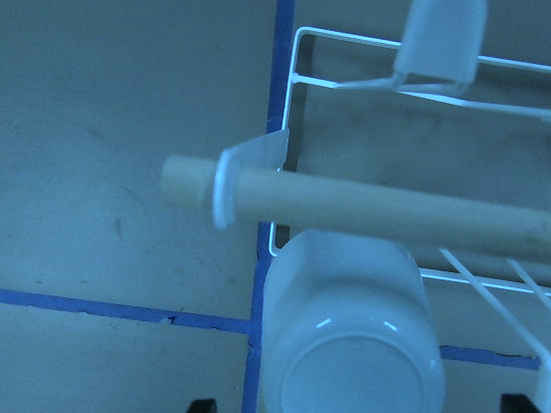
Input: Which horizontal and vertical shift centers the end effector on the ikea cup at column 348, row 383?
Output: Lining the jaws up with the ikea cup at column 348, row 383 requires a translation of 0.1 inches to the left and 0.7 inches up.
